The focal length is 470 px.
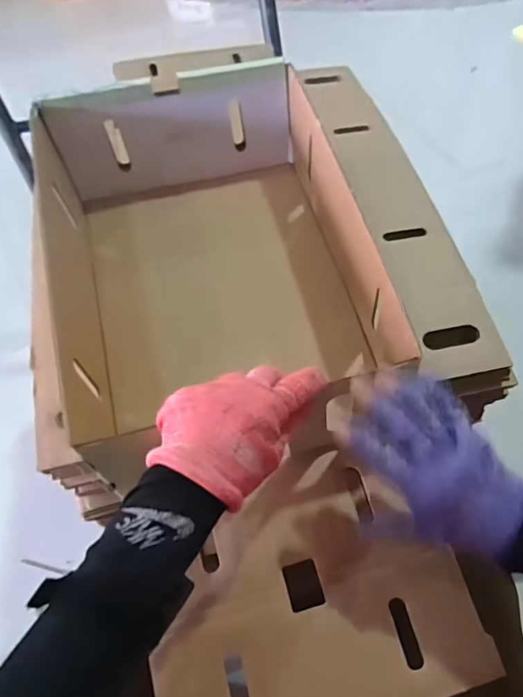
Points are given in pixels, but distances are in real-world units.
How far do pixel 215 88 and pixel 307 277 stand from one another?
0.826ft

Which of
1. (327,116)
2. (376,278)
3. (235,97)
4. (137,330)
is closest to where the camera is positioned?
(376,278)

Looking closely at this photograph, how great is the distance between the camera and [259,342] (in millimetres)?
539

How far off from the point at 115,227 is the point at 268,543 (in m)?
0.421

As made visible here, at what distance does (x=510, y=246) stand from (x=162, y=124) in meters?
1.820

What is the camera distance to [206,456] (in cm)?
31.0

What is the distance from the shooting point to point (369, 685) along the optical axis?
33.2cm

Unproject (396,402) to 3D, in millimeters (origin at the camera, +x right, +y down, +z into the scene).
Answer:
(98, 39, 332)

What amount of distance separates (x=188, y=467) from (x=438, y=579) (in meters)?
0.246

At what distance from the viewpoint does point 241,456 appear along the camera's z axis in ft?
1.018

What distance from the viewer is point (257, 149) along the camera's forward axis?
0.694 m

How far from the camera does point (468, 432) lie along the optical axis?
0.328 metres

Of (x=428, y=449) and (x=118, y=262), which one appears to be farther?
(x=118, y=262)

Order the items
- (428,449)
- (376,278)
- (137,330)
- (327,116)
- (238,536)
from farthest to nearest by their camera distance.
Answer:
(327,116), (137,330), (376,278), (238,536), (428,449)

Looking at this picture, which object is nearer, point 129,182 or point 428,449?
point 428,449

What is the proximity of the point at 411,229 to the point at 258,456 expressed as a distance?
17.26 inches

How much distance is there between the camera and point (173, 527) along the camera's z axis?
290 mm

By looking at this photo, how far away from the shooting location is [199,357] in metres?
0.538

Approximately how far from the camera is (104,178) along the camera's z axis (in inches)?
26.42

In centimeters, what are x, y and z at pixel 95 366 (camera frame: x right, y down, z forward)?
(-17.2, 2.4, 53.0)

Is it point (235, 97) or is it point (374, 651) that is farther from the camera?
point (235, 97)

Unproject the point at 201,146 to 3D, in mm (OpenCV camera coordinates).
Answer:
(-70, -247, 678)

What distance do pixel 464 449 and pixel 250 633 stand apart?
0.233 metres
